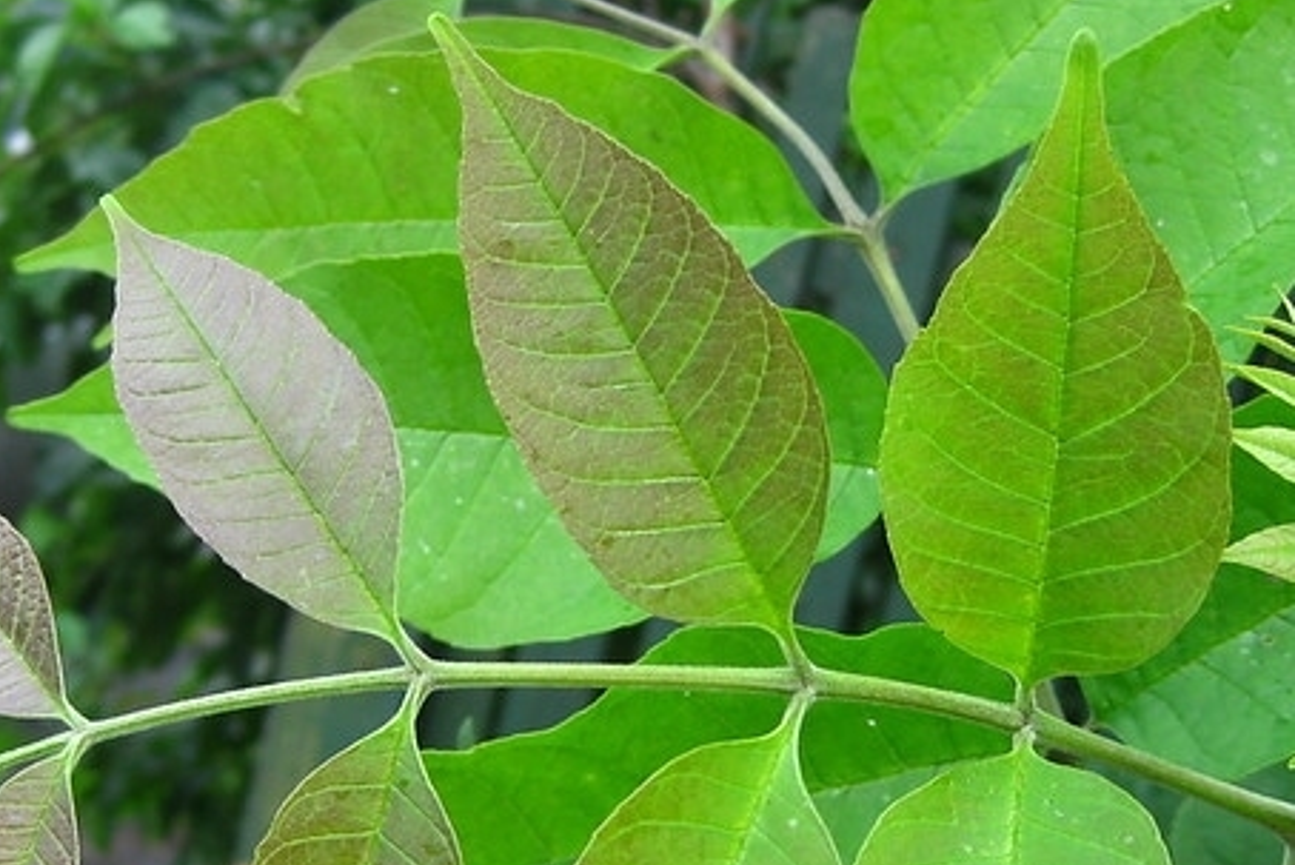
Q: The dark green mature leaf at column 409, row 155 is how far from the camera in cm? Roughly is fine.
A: 43
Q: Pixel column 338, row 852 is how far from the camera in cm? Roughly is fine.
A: 34
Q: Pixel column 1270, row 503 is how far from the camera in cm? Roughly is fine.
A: 40
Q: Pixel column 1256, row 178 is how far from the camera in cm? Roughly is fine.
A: 39
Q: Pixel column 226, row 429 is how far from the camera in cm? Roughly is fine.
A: 35
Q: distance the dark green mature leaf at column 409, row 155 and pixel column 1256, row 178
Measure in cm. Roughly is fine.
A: 11
